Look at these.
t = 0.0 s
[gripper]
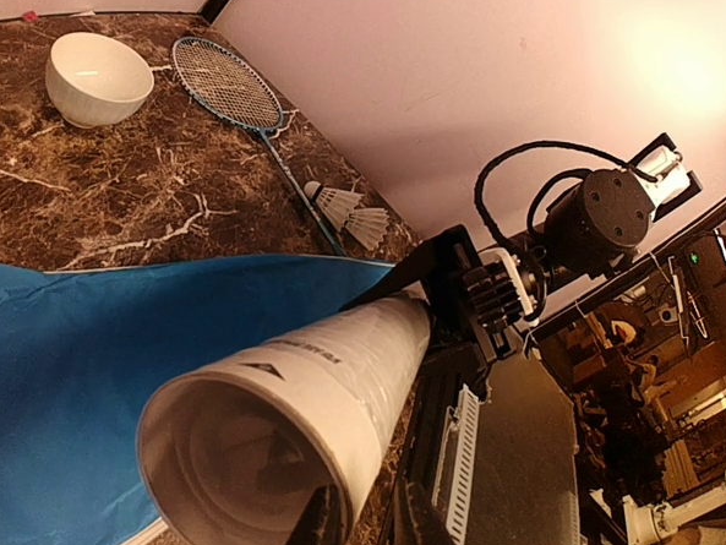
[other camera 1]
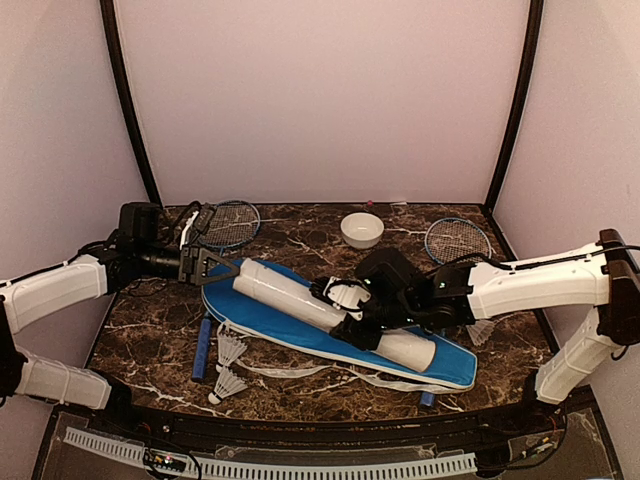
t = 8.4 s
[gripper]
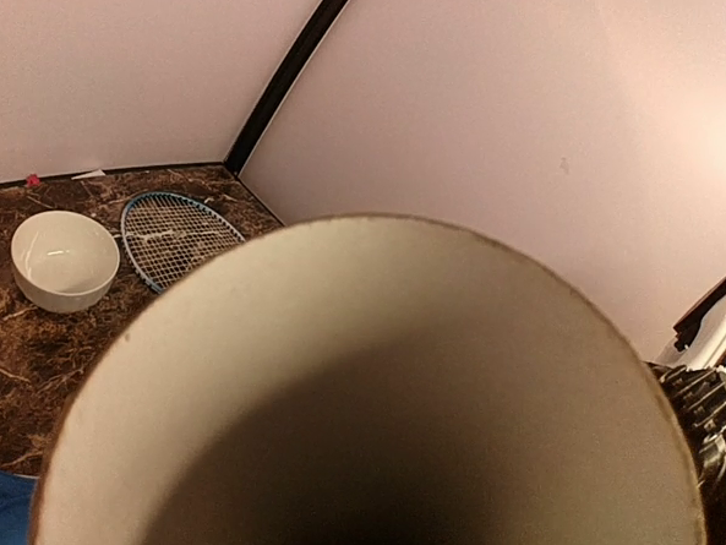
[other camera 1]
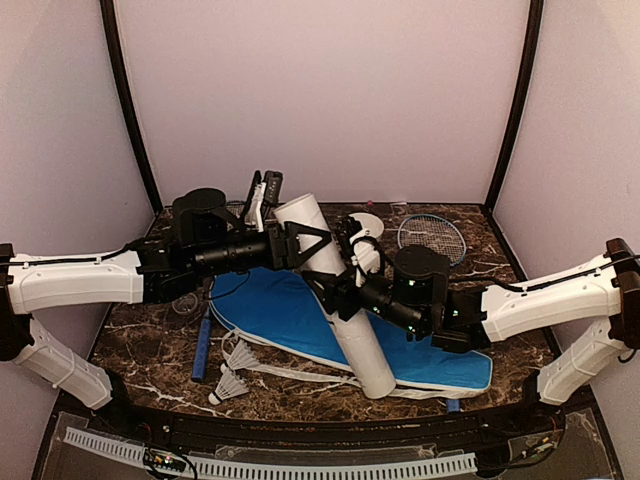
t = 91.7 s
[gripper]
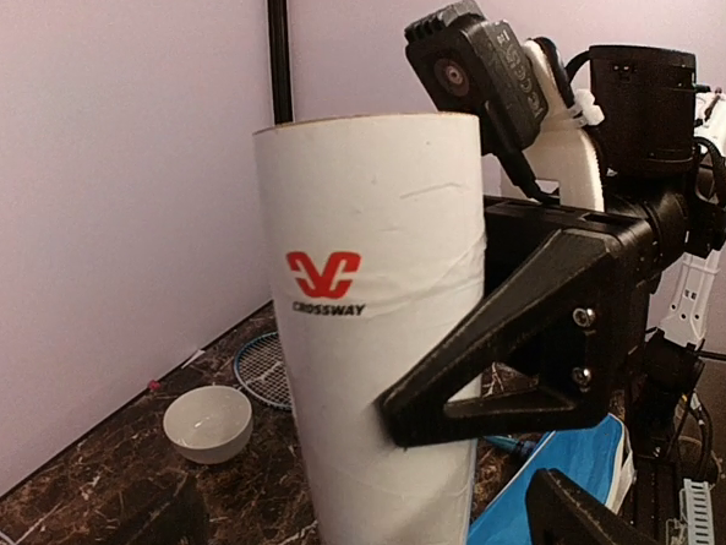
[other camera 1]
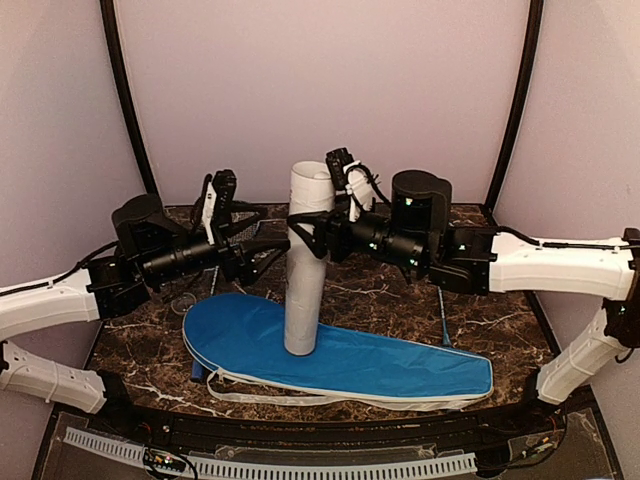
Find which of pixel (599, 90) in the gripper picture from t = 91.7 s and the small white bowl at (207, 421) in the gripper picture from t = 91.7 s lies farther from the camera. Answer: The small white bowl at (207, 421) in the gripper picture from t = 91.7 s
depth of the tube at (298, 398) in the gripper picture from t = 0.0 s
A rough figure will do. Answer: Around 9 centimetres
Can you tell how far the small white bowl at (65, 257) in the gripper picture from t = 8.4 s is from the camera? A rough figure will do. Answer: Around 37 centimetres
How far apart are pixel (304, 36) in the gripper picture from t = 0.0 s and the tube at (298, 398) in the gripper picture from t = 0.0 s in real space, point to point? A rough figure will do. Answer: Around 83 centimetres
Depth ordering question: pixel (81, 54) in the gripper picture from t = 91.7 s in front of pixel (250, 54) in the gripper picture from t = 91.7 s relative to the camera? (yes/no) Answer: Yes
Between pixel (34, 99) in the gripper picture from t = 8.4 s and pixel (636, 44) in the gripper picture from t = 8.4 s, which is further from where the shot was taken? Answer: Pixel (636, 44) in the gripper picture from t = 8.4 s
